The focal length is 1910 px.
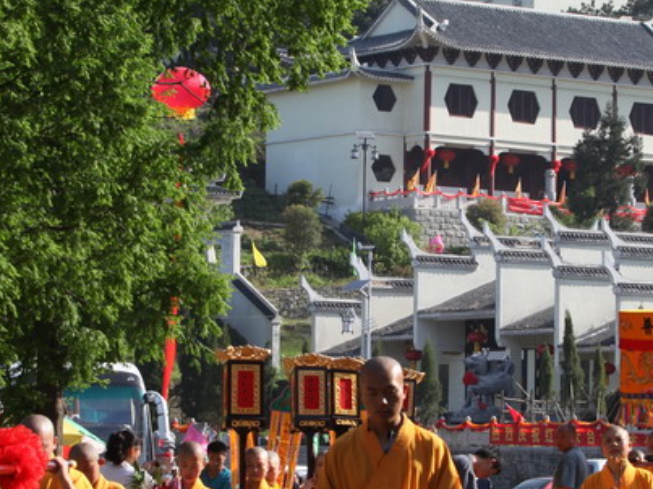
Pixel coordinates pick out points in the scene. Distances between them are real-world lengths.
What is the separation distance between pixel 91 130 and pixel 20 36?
133 cm

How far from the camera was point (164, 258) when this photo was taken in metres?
15.2

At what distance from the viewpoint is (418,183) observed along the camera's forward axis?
209 feet

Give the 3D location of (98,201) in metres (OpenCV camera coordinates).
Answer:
(-1.66, -0.31, 13.91)

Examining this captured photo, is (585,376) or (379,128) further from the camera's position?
(379,128)

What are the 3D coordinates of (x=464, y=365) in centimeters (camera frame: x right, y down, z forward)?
(338, 296, 4687)

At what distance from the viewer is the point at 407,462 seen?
7.72 m

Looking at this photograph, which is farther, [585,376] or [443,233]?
[443,233]

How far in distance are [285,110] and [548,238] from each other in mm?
22541

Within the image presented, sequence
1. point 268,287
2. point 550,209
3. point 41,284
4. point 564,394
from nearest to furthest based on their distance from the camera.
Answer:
point 41,284
point 564,394
point 268,287
point 550,209

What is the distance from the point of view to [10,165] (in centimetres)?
1291

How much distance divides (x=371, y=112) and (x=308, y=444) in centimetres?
4823

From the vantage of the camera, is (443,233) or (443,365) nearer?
(443,365)

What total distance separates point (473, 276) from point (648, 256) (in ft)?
15.0

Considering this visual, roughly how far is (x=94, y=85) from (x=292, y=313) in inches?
1403

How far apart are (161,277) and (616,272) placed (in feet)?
97.6

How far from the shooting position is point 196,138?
53.8 feet

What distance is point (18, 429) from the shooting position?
8977mm

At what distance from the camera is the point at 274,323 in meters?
47.2

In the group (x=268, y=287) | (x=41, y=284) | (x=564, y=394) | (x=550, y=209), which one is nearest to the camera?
(x=41, y=284)

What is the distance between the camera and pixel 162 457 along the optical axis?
22.5m

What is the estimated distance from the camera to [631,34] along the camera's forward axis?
7065 centimetres

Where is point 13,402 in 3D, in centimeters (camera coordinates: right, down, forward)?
(-268, 136, 1643)
